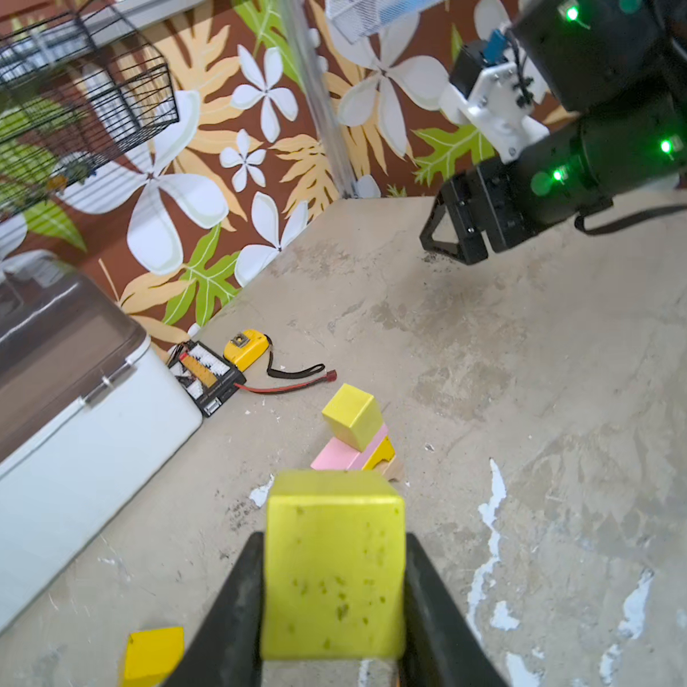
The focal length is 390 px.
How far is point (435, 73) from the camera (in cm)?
62.8
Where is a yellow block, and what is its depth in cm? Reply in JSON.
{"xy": [336, 525], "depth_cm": 8.0}
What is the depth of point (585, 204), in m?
0.263
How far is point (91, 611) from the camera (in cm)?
36.1
